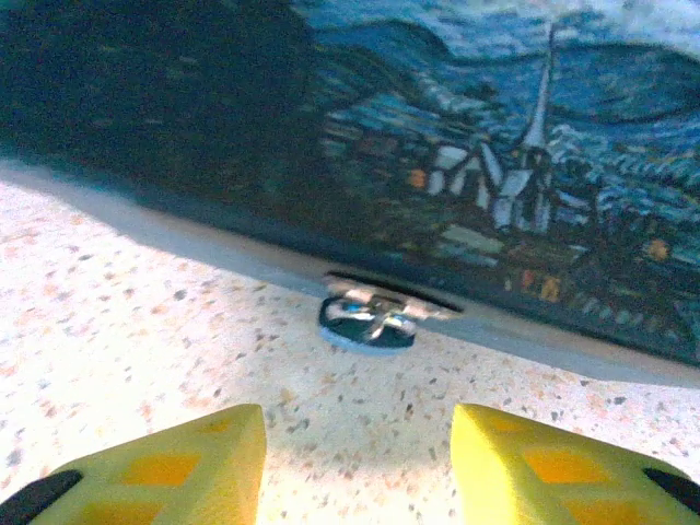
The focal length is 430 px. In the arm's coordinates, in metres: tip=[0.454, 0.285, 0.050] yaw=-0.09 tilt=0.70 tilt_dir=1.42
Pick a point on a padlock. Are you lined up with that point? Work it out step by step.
Padlock: at (370, 321)
Spot straight below the gripper: (352, 412)
Gap right in the image: about 0.003 m
Gap up in the image: about 0.022 m
Image right, in the arm's axes = (cos(yaw), sin(yaw)) = (cos(-0.09), sin(-0.09)) = (0.996, -0.090)
Image up, in the arm's axes = (-sin(yaw), cos(yaw)) = (0.090, 0.996)
Move = gap right * image right + gap up * image up = 0.003 * (0.996, -0.090) + 0.022 * (0.090, 0.996) = (0.005, 0.022) m
Goal = tip + move = (0.454, 0.285) + (0.005, 0.022) = (0.459, 0.307) m
Length of the move = sqrt(0.005^2 + 0.022^2) = 0.023 m
Lined up (within 0.02 m)? 0.023 >= 0.02, so no
